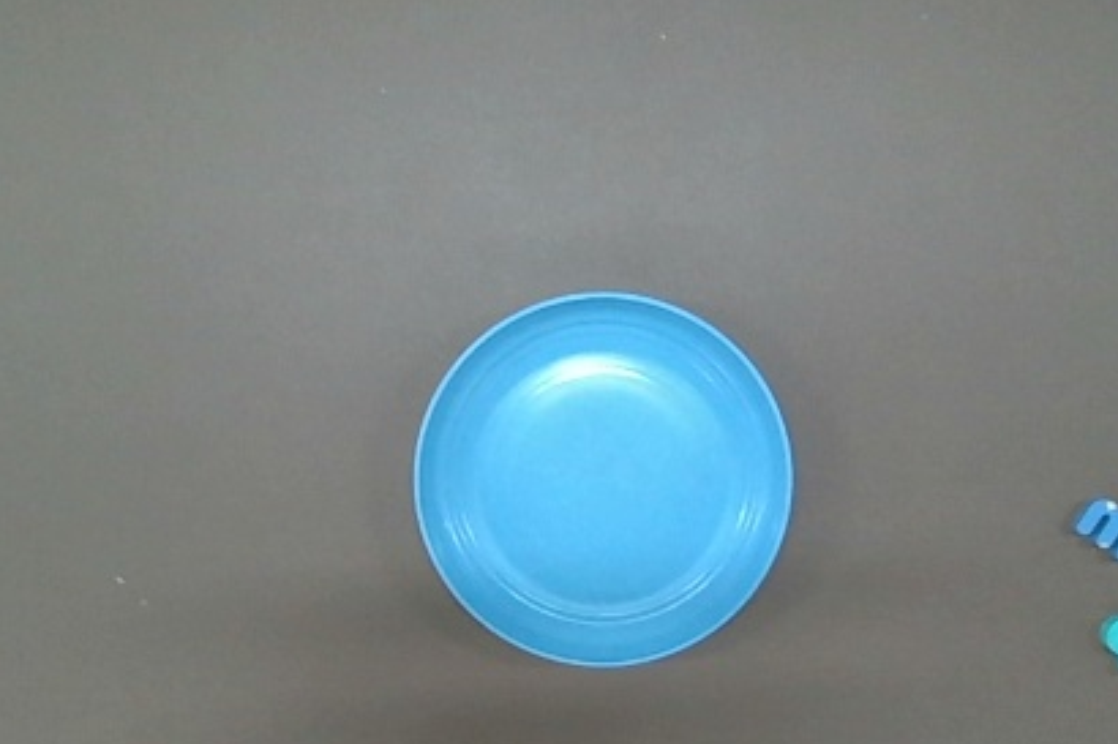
Across, is the blue plate at [601, 445] bigger than 10 centimetres? Reply YES or NO.
YES
